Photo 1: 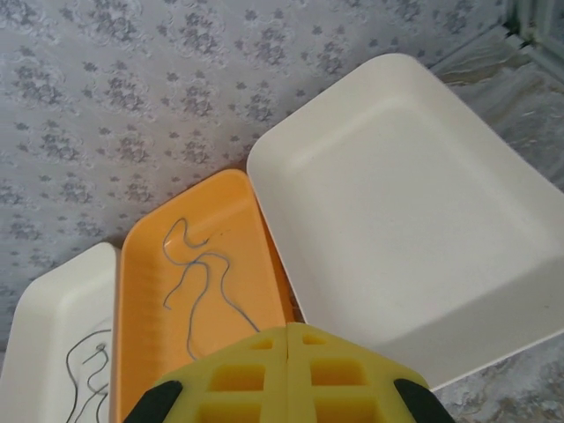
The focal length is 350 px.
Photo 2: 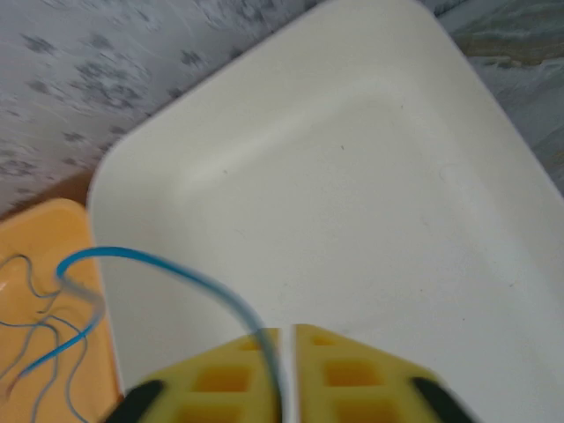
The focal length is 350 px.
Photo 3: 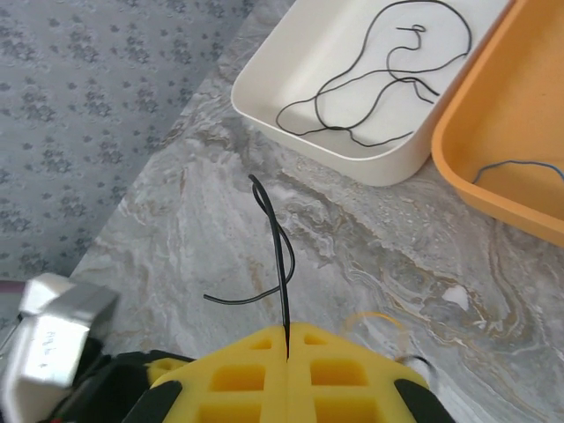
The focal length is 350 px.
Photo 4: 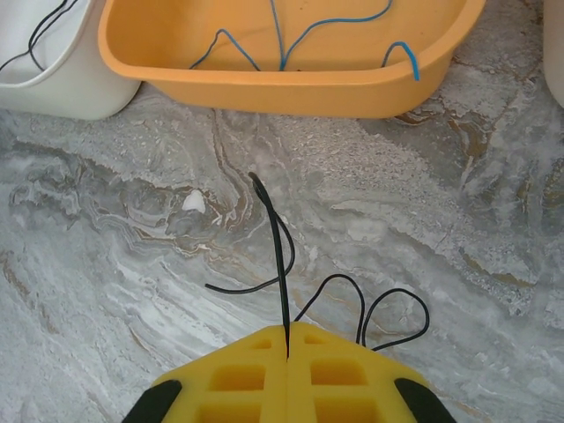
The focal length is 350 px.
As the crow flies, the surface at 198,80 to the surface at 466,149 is 16.6 cm.
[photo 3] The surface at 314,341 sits 8.1 cm from the camera.
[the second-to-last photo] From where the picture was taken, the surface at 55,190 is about 57.4 cm away.
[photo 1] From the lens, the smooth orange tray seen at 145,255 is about 55.9 cm away.
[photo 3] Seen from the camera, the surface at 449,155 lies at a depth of 29.8 cm.
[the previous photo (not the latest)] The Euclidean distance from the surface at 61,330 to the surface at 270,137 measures 32.6 cm.
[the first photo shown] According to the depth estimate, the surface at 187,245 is 56.8 cm from the camera.
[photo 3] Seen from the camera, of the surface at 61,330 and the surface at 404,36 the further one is the surface at 404,36.
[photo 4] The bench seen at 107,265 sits 28.4 cm from the camera.
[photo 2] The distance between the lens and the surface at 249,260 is 27.3 cm.
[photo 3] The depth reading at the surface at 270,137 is 44.1 cm.
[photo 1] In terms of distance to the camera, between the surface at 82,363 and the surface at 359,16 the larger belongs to the surface at 82,363.
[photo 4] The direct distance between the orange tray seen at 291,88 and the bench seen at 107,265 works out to 21.2 cm.
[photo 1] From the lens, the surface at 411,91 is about 45.9 cm away.
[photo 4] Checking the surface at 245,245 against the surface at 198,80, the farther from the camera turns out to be the surface at 245,245.
